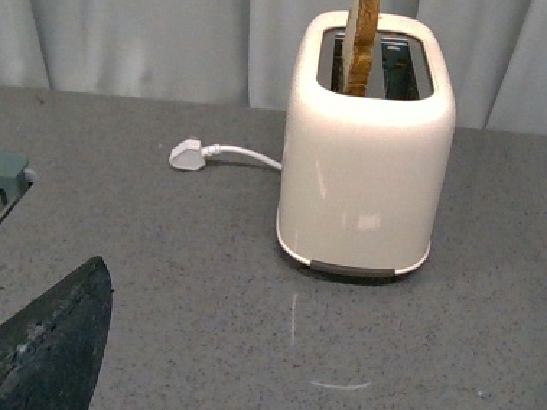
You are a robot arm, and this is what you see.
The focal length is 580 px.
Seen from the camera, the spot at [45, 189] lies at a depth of 60 centimetres.
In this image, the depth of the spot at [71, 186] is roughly 60 centimetres.
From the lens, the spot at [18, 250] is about 52 centimetres away.
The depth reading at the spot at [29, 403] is 8 centimetres.
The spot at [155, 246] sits 53 centimetres from the camera.
